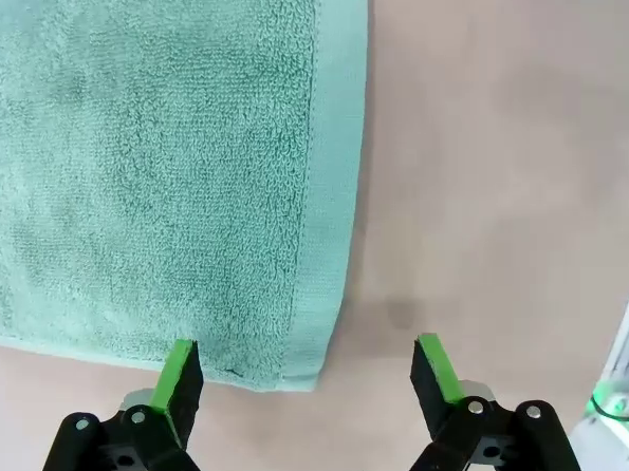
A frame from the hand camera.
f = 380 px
Which is farther away in this picture, point (x=4, y=352) or point (x=105, y=55)?
A: point (x=4, y=352)
B: point (x=105, y=55)
A

Which is farther away in this picture, point (x=114, y=406) or point (x=588, y=156)?
A: point (x=588, y=156)
B: point (x=114, y=406)
B

Not the pixel distance, the real one: how far is point (x=473, y=12) from point (x=105, y=55)?
A: 21.9 centimetres
B: 14.0 centimetres
C: 8.9 centimetres
D: 34.5 centimetres
B

